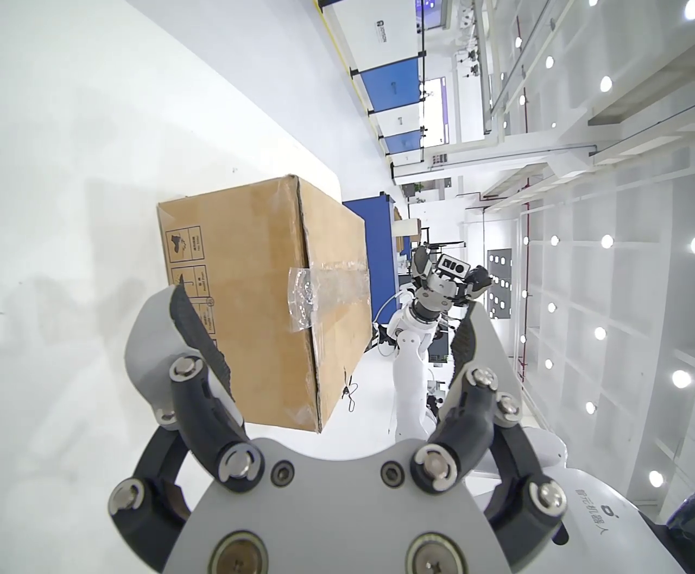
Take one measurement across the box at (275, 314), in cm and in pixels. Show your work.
True size ≈ 23.6 cm
Endpoints: (255, 184), (293, 427)
Size in pixels = √((293 - 255)² + (427 - 184)²) = 246 px
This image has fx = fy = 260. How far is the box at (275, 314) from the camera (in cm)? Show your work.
Depth = focal length · true size / size in pixels = 260 · 23.6 / 246 = 24.9 cm
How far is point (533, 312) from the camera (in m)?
8.676
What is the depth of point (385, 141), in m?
5.707
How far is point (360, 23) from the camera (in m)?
2.924
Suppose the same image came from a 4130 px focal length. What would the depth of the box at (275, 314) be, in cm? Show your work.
Depth = focal length · true size / size in pixels = 4130 · 23.6 / 246 = 396.2 cm
